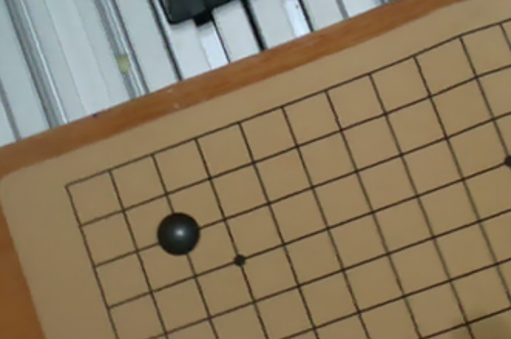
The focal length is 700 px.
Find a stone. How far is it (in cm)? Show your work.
Location: (176, 234)
Edge pixels: (156, 234), (199, 234)
Span in pixels = 199 - 156 = 43 px
Actual span: about 2.2 cm
Depth = focal length * actual span / span in pixels = 700 * 2.2 / 43 = 35.8 cm
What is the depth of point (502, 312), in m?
0.346
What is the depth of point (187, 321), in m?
0.351
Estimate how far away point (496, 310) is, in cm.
34.6
